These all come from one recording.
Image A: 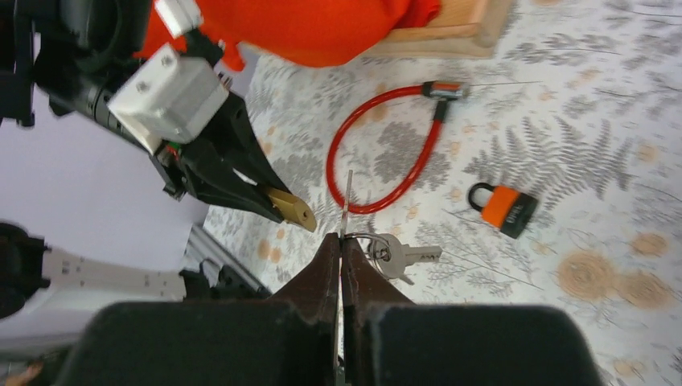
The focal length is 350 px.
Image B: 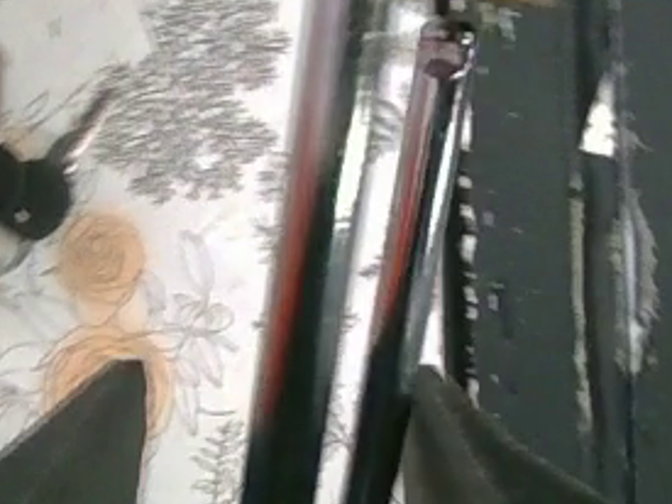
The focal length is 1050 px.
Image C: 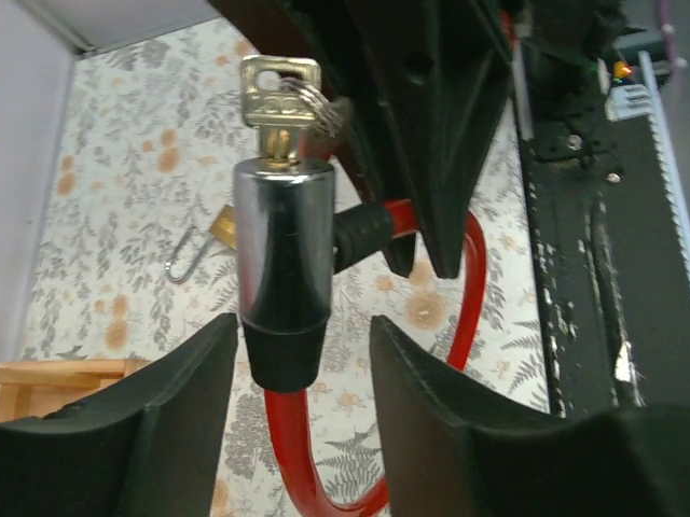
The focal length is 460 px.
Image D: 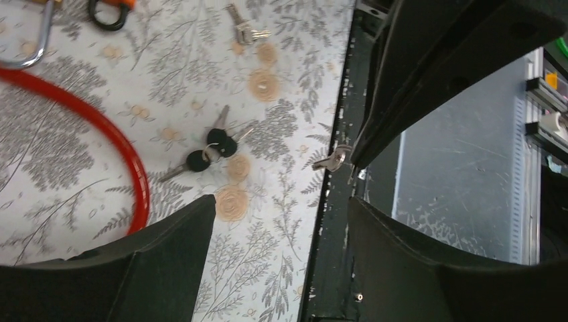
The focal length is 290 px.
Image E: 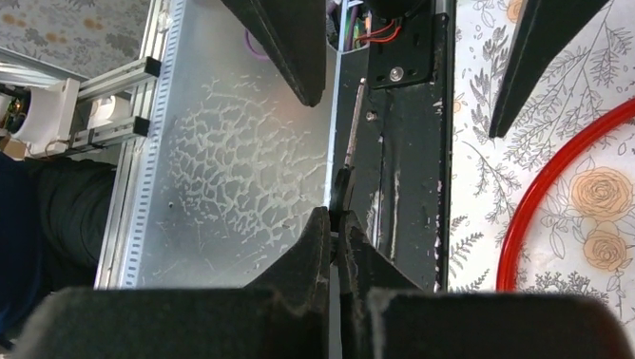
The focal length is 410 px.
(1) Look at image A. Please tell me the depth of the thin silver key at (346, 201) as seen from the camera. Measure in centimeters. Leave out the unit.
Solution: 51.7
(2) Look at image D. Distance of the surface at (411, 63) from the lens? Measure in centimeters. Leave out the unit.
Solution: 12.5
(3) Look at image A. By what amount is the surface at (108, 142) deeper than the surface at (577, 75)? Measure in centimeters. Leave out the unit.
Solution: 34.1
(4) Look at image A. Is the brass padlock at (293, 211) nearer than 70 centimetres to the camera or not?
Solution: Yes.
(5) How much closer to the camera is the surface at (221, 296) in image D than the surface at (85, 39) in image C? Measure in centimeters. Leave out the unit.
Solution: 52.1
